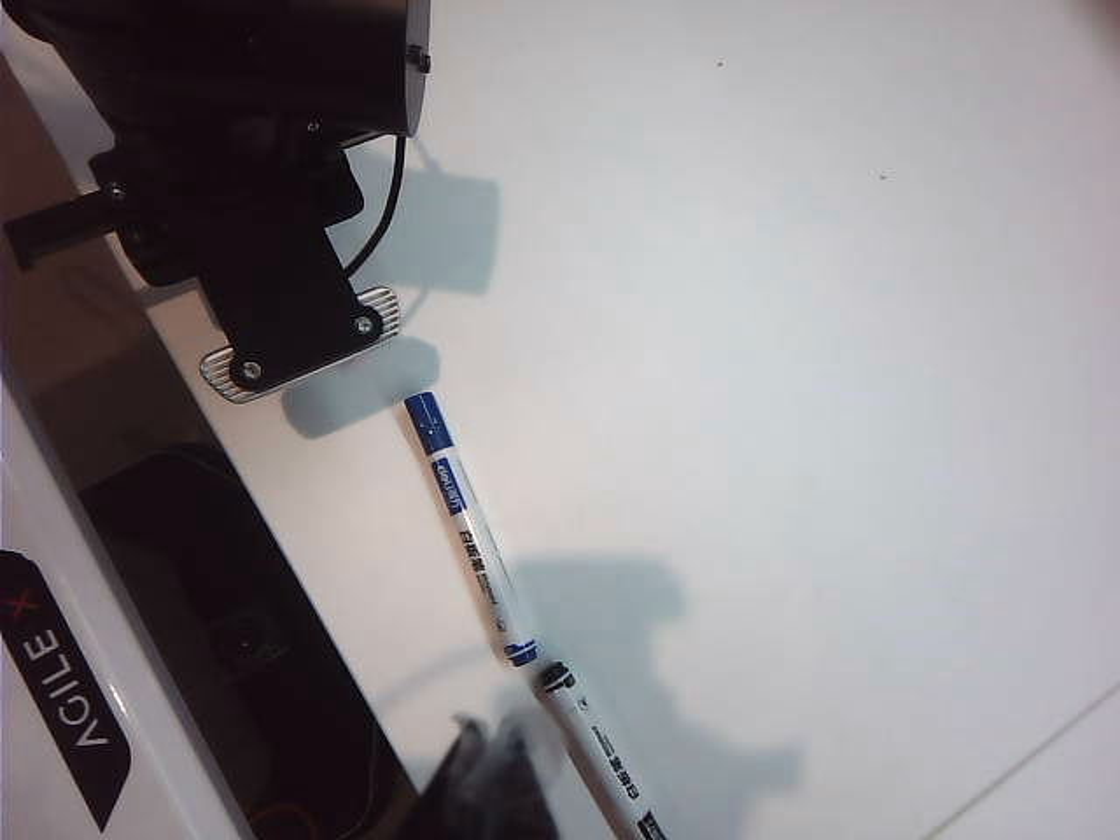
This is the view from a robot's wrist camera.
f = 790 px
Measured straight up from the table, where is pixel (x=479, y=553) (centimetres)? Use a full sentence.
Measured up from the table, pixel (x=479, y=553) is at 1.5 centimetres.
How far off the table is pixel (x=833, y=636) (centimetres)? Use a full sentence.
Pixel (x=833, y=636) is 0.0 centimetres above the table.
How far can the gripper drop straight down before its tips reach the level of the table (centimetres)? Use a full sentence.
To bring its tips level with the table, the hand must descend 31.5 centimetres.
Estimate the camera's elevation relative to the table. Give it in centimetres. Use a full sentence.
The lens's height over the table is 41.6 centimetres.
